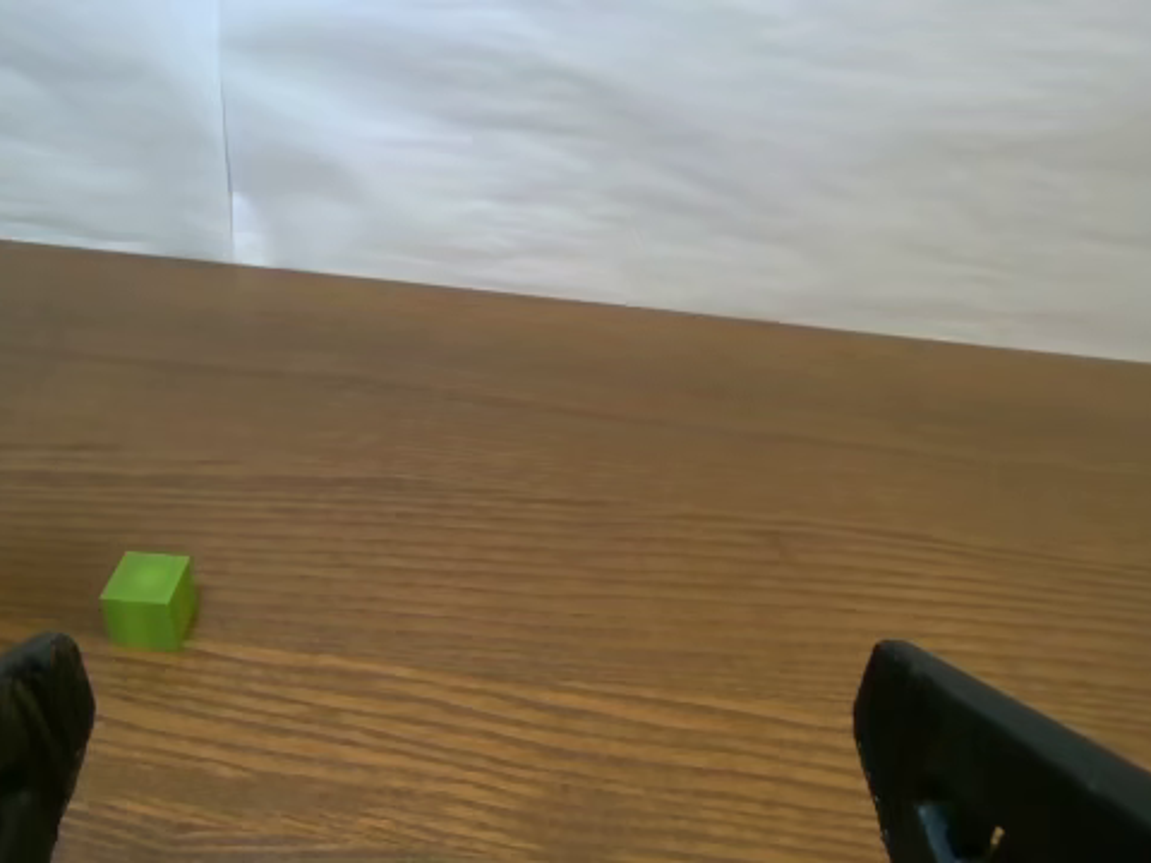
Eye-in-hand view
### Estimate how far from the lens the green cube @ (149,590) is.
Around 30.3 centimetres

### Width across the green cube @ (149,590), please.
Around 3.5 centimetres

